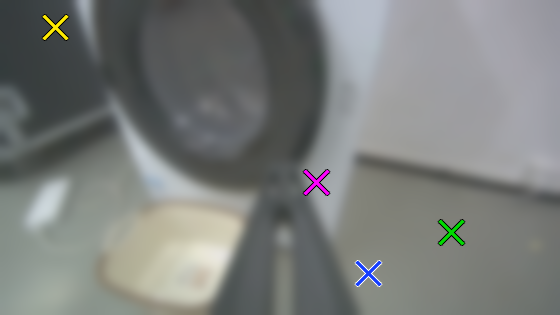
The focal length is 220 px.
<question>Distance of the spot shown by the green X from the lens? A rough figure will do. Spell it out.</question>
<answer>sixty-seven centimetres</answer>
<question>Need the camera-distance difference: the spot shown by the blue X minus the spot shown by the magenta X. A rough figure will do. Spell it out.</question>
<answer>fourteen centimetres</answer>
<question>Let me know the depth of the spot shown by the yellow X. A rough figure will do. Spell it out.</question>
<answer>eighty-one centimetres</answer>
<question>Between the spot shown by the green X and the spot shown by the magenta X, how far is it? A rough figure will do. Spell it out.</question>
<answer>fifty-seven centimetres</answer>
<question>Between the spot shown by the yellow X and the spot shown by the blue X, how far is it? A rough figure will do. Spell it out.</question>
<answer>one hundred forty-five centimetres</answer>
